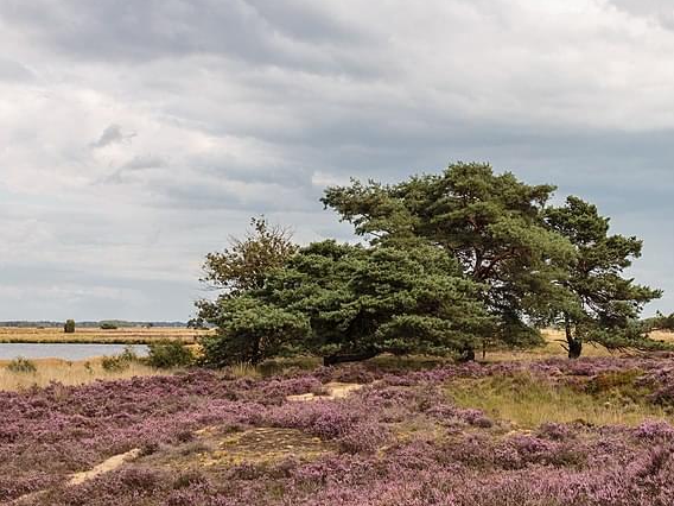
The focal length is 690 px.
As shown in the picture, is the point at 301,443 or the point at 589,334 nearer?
the point at 301,443

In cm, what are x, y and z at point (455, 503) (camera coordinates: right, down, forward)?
(120, 255, 711)

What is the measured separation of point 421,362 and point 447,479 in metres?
20.6

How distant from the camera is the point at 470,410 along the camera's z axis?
50.5ft

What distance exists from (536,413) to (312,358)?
1774 centimetres

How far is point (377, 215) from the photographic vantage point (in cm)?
3581

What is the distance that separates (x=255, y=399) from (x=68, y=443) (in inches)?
260

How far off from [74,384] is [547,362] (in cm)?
1791

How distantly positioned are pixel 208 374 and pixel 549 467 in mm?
18619

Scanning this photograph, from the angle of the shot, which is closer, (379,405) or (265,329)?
(379,405)

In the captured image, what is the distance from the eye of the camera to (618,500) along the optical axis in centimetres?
633

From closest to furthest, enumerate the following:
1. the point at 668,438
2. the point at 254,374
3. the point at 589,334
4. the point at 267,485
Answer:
the point at 267,485 < the point at 668,438 < the point at 254,374 < the point at 589,334

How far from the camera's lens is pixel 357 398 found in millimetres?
18196

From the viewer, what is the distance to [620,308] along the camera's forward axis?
35850mm

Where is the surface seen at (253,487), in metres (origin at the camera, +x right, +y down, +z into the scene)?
(-1.17, 3.27, 9.56)

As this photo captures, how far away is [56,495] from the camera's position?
983 centimetres

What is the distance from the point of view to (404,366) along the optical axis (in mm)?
28159

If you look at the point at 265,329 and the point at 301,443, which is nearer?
the point at 301,443

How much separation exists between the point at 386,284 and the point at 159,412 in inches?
500

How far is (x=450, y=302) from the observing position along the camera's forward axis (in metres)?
29.5

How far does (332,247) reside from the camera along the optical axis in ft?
110

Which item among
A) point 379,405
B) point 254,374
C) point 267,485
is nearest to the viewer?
point 267,485

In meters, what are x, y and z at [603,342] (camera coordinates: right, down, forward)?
(13.19, 4.45, 34.94)
